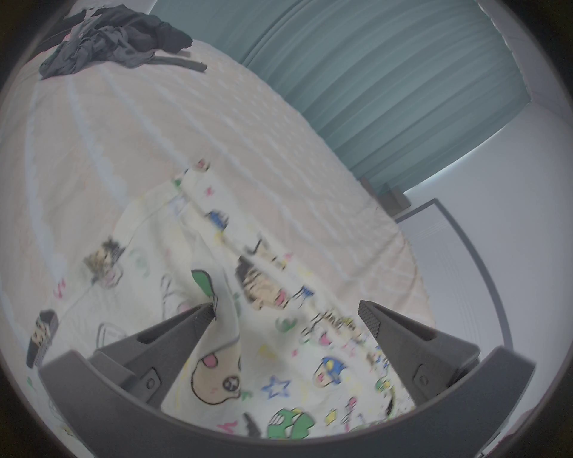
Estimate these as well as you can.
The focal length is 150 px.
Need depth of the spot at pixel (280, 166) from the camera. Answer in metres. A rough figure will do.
0.30
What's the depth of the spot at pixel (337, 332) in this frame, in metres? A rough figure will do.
0.16
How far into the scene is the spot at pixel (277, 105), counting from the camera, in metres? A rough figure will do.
0.57
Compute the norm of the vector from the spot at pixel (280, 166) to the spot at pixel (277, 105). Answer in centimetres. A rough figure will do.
50
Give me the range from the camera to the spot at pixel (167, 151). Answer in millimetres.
137
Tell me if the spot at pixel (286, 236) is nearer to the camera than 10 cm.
No.
